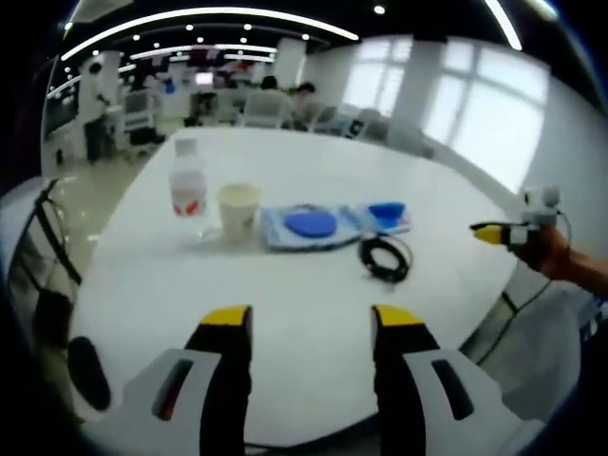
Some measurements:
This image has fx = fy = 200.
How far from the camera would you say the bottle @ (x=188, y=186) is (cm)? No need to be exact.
I'd estimate 23 cm.
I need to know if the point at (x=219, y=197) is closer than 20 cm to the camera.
no
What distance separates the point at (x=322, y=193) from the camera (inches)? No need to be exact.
The camera is 21 in from the point at (x=322, y=193).
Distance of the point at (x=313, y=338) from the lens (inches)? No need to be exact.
Depth: 9 in.
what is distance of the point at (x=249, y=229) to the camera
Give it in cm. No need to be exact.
It's 32 cm away.
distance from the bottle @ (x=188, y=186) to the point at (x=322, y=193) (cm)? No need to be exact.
They're about 36 cm apart.
